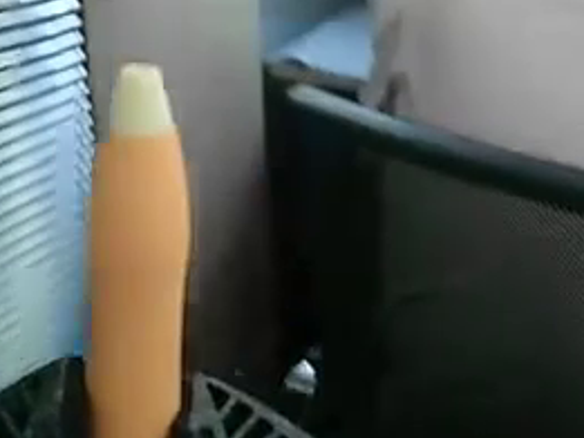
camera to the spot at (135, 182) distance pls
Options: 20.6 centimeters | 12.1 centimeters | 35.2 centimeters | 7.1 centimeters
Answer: 12.1 centimeters
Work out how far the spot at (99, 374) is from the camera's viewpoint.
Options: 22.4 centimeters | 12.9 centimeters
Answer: 12.9 centimeters
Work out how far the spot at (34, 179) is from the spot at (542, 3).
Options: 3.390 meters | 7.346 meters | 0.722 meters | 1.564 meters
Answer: 0.722 meters
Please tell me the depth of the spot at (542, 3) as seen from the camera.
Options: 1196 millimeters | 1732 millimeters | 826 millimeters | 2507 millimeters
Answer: 826 millimeters
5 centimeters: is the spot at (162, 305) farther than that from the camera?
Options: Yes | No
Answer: Yes
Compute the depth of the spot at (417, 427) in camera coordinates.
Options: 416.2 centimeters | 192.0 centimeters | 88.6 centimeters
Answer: 88.6 centimeters
